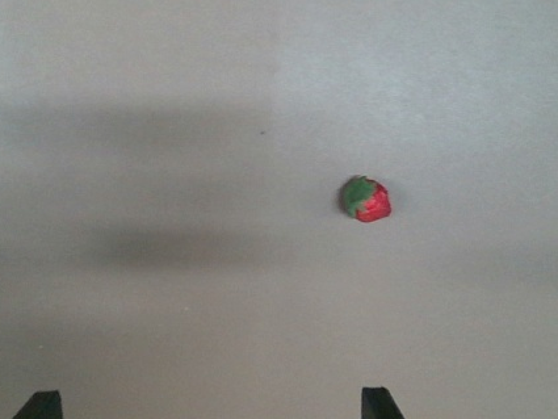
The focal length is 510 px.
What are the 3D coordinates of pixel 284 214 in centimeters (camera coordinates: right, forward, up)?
(0.4, 39.0, -0.4)

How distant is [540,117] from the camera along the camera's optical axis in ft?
1.226

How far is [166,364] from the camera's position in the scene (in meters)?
0.416

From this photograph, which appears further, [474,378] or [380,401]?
[474,378]

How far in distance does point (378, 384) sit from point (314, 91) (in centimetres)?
24.0

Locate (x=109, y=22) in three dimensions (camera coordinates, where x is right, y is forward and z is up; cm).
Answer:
(-12.3, 36.0, 13.5)

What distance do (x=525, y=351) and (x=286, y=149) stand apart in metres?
0.248

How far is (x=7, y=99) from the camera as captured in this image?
37.1 centimetres

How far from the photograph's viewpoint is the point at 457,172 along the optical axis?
383 mm

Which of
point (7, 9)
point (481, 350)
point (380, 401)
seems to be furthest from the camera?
point (481, 350)

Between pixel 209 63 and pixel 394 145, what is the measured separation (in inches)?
5.81

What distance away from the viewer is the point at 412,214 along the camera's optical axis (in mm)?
389

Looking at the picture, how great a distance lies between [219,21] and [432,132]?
17.3 centimetres

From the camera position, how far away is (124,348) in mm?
414

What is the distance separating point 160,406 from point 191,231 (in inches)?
6.16

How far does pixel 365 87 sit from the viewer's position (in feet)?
1.214

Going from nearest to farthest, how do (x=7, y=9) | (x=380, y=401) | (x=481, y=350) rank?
(x=380, y=401) < (x=7, y=9) < (x=481, y=350)

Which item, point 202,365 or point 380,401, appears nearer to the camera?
point 380,401

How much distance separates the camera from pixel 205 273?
400mm

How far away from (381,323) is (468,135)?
6.20 inches

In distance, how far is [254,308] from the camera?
1.331 ft

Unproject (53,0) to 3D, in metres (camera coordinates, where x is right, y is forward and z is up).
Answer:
(-0.164, 0.357, 0.151)
